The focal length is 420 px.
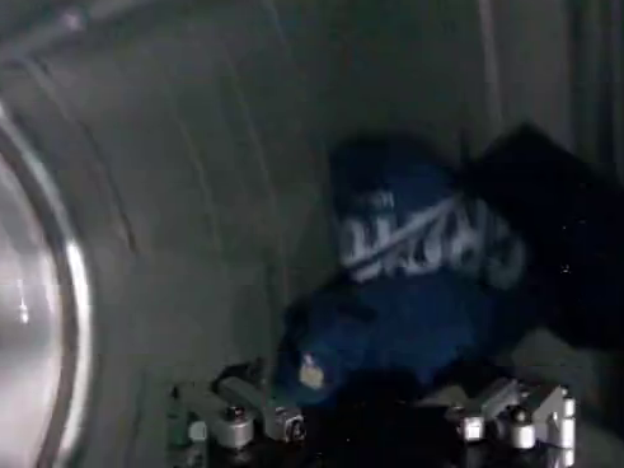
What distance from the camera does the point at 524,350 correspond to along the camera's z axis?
0.949ft

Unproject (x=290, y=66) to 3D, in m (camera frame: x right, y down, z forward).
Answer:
(-0.018, -0.140, 0.354)

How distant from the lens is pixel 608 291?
0.254m

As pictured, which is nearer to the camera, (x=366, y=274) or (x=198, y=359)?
(x=366, y=274)

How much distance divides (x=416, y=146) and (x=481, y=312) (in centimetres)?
13.2

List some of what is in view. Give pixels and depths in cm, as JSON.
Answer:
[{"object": "clothes", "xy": [412, 305], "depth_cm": 29.0}]

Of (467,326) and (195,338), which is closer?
(467,326)

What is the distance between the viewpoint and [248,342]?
443 millimetres

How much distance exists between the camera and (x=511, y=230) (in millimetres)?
285

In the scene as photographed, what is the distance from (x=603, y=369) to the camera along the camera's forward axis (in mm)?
272

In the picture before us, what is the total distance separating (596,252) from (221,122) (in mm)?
326

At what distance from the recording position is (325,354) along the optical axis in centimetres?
31.1

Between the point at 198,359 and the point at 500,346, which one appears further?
the point at 198,359

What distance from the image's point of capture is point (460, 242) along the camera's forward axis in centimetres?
29.7

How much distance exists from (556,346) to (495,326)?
0.178 ft

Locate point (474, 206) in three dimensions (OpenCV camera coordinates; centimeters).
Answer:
(11.7, -2.0, 29.5)

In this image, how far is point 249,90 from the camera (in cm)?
37.9

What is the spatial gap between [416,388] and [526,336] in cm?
8.9
